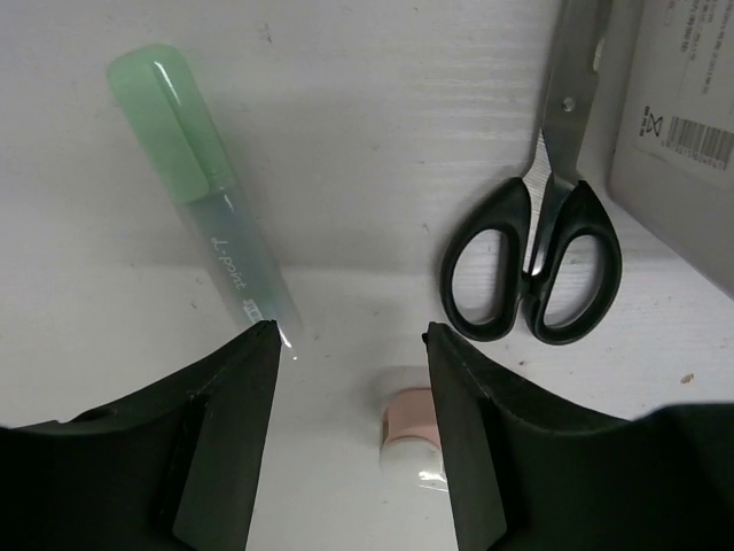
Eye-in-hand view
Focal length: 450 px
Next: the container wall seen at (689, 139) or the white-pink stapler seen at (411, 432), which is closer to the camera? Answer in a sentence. Comparing the container wall seen at (689, 139) and the white-pink stapler seen at (411, 432), the smaller distance from the camera belongs to the container wall.
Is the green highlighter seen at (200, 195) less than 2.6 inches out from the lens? no
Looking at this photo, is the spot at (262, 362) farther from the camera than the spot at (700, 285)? no
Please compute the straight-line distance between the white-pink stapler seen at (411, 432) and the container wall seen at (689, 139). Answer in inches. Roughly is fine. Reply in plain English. Straight-line distance, the white-pink stapler seen at (411, 432) to the container wall seen at (689, 139): 5 inches.
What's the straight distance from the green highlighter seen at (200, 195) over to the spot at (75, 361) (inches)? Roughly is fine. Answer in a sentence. The 3D distance between the green highlighter seen at (200, 195) and the spot at (75, 361) comes to 4 inches.
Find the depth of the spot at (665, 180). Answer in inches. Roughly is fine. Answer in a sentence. Looking through the camera, the spot at (665, 180) is about 5 inches away.
